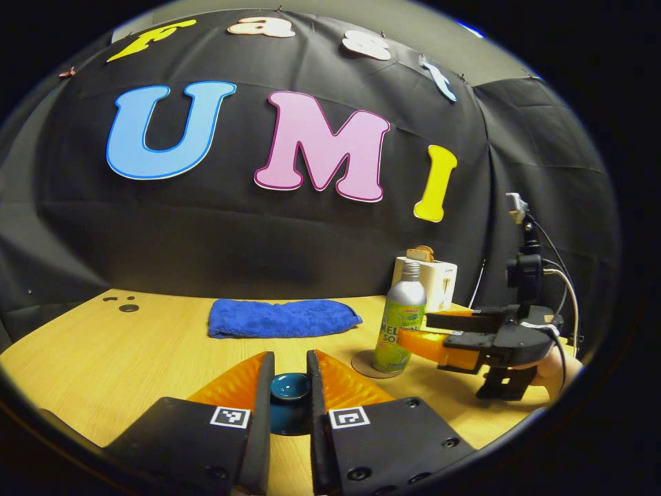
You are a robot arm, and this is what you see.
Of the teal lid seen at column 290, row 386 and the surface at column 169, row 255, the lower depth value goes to the teal lid seen at column 290, row 386.
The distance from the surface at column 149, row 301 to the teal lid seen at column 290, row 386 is 21.6 inches.
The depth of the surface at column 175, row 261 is 17.5 inches.
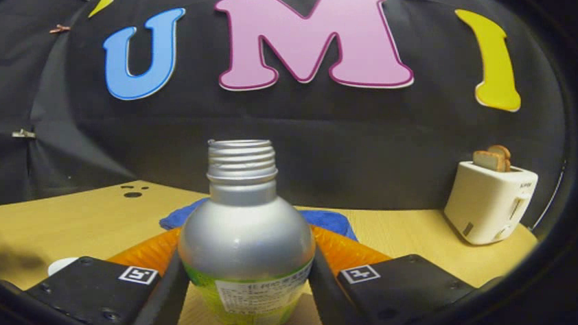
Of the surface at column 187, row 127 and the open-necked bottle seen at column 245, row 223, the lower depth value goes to the open-necked bottle seen at column 245, row 223.
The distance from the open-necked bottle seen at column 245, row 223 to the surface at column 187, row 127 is 19.3 inches.
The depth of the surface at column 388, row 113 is 15.8 inches.
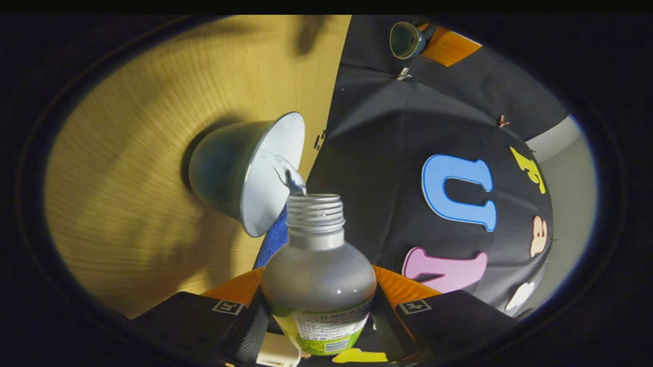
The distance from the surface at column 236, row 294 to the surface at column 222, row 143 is 3.6 inches.
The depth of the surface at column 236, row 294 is 3.1 inches.
